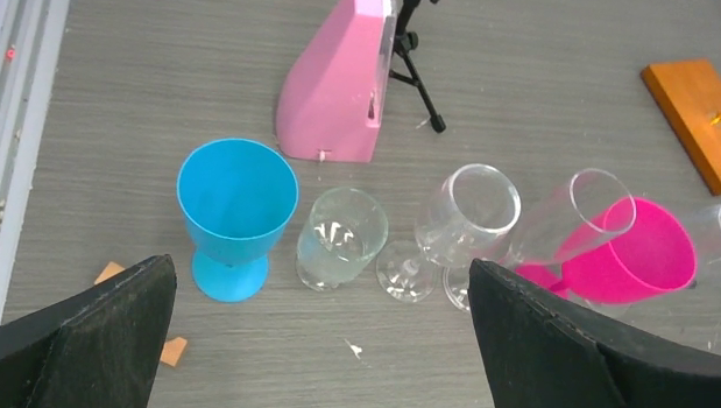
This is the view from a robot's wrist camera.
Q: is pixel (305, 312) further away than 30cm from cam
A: yes
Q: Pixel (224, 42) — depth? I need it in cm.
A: 60.8cm
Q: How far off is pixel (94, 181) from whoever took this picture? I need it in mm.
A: 493mm
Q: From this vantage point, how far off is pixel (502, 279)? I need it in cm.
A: 12.5cm
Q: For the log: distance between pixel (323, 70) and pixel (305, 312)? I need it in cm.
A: 23.3cm
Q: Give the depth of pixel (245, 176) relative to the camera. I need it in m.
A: 0.401m
